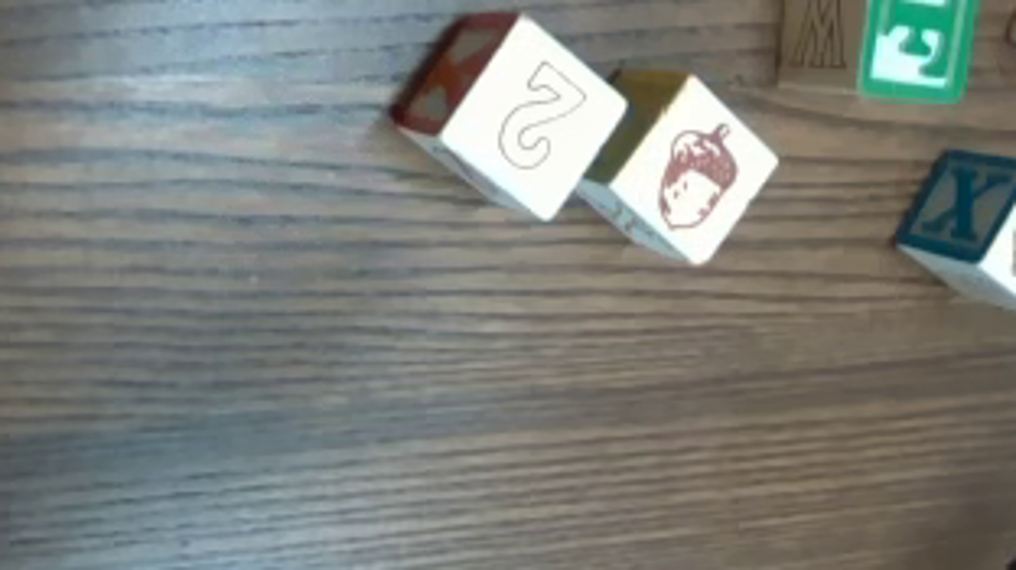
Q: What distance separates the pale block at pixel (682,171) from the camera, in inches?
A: I'd estimate 8.7 in.
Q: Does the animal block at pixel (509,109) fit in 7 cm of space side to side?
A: yes
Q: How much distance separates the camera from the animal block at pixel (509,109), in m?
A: Somewhere near 0.205 m.
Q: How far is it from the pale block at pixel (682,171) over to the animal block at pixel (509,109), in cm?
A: Looks like 4.2 cm.
